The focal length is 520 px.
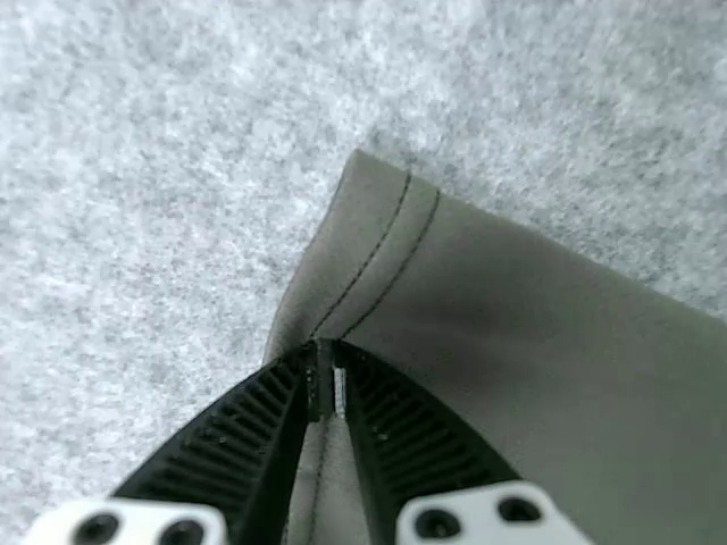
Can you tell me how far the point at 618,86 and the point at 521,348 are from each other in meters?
0.06

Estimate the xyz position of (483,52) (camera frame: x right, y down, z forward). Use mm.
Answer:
(25, -41, 99)

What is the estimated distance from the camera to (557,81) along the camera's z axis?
0.10 meters

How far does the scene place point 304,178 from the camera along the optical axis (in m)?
0.11

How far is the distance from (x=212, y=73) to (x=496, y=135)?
57 millimetres

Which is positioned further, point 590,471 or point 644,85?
point 590,471

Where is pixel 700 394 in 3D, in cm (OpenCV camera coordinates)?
(8.5, 3.1, 12.6)

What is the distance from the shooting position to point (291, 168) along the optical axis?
0.349 feet

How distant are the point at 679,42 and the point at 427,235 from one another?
0.06m

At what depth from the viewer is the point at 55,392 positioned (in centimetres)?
12.5

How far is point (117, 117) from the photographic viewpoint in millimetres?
103

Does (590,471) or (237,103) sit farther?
(590,471)

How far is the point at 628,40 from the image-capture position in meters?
0.10

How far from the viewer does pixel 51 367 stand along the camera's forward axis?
122mm

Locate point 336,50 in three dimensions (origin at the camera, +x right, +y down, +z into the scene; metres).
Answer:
(-0.003, -0.041, 0.099)

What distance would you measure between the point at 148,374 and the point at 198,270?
3.0 cm

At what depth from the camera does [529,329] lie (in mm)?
120

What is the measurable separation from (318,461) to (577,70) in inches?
4.13

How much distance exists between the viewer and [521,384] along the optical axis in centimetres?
12.4

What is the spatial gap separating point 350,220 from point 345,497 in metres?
0.07
